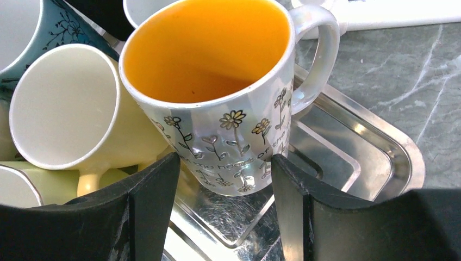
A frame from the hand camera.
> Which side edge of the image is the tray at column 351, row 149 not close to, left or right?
left
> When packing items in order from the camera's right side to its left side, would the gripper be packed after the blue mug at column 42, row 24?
no
